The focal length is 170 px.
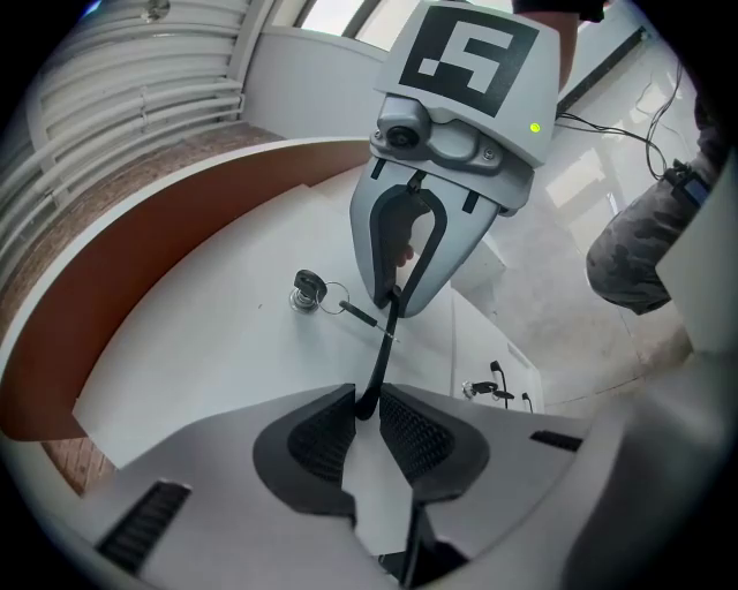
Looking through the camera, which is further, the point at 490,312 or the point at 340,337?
the point at 490,312

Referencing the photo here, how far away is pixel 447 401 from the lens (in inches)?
2.95

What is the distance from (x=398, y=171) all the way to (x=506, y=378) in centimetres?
37.5

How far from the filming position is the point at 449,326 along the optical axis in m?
0.234

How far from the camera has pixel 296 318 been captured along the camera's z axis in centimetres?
14.2

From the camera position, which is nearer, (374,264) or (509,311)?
(374,264)

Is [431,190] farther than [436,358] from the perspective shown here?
No

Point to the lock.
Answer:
(308,289)

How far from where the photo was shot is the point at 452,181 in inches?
3.59

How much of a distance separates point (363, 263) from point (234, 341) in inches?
4.67

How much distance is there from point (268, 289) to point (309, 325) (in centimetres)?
4.8

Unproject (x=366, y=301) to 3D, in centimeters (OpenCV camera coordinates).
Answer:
(-0.3, 0.5, 18.5)

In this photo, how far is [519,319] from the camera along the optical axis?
53.7cm

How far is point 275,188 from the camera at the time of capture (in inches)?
6.73

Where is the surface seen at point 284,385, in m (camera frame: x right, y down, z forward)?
(-0.062, 0.065, 0.112)

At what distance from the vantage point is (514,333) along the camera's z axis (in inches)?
20.82

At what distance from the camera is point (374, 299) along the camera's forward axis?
0.151 m

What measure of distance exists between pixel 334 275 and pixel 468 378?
214mm
